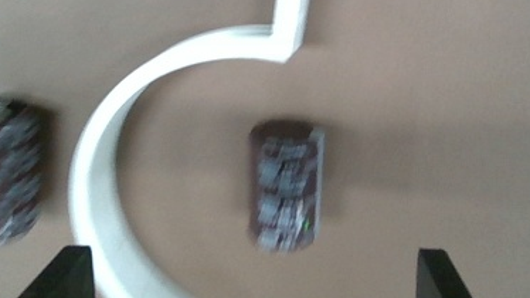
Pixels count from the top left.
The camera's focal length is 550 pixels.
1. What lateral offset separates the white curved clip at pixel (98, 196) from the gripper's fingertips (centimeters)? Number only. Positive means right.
-7.6
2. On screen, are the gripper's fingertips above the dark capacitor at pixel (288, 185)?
no
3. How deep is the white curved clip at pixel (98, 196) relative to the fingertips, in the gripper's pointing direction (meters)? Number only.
0.084
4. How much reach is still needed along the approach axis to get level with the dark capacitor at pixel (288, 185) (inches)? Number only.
2.4
